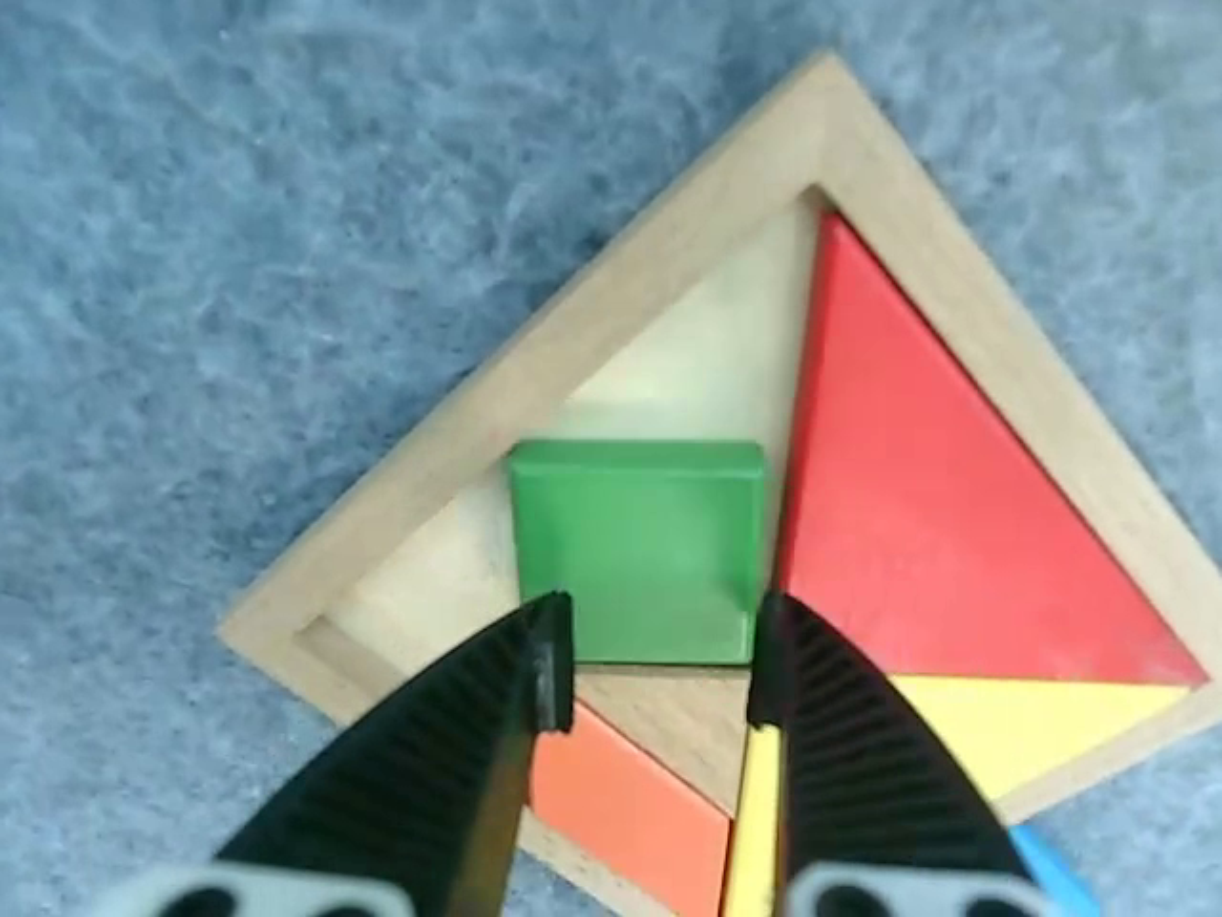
[INFO] width across the green square at x=646, y=530 (m): 0.035
